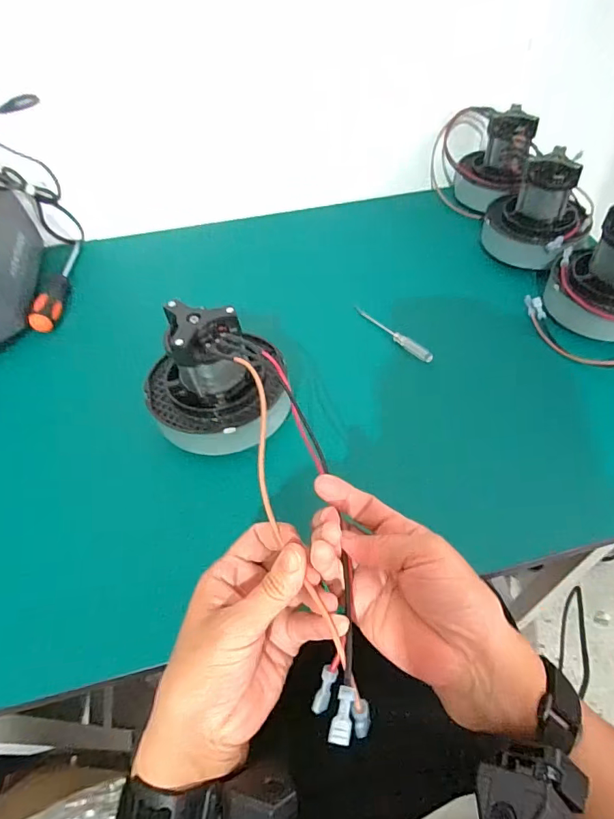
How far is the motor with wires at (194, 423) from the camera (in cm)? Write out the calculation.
Edges: (164, 337), (371, 720)
Physical size parallel to the image plane ≈ 29.7 cm
Size in the image = √((371 - 164)² + (720 - 337)²) = 435 px
Focal length ≈ 450 px
Depth = focal length · physical size / size in the image = 450 · 29.7 / 435 = 30.7 cm
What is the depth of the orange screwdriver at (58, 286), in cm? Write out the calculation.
Edges: (82, 240), (36, 332)
Physical size parallel to the image plane ≈ 12.8 cm
Size in the image = √((82 - 36)² + (332 - 240)²) = 103 px
Depth = focal length · physical size / size in the image = 450 · 12.8 / 103 = 55.9 cm
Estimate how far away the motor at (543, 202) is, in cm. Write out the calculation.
Edges: (579, 161), (496, 261)
Physical size parallel to the image plane ≈ 15.9 cm
Size in the image = √((579 - 496)² + (261 - 161)²) = 130 px
Depth = focal length · physical size / size in the image = 450 · 15.9 / 130 = 55.0 cm
